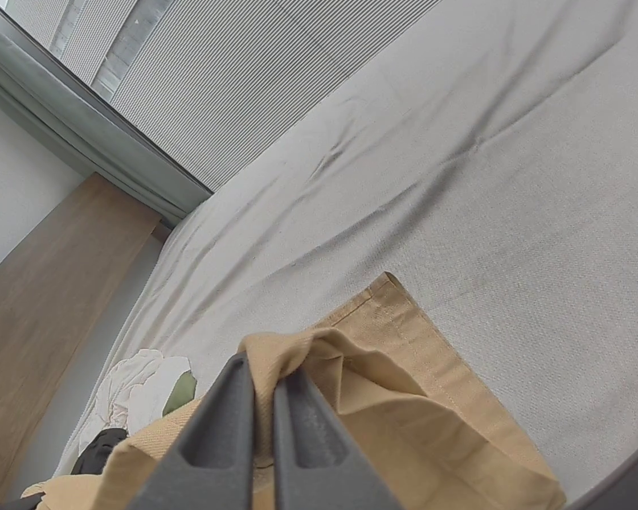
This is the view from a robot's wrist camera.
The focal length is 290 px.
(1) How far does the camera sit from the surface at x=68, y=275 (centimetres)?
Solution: 81.7 centimetres
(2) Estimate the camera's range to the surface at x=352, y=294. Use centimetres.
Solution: 31.5 centimetres
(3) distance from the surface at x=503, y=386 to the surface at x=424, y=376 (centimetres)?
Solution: 5.7 centimetres
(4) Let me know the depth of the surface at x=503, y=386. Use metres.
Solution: 0.174 metres
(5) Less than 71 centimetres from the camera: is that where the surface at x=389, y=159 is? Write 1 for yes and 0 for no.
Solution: 1
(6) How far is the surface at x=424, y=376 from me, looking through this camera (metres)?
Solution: 0.214 metres
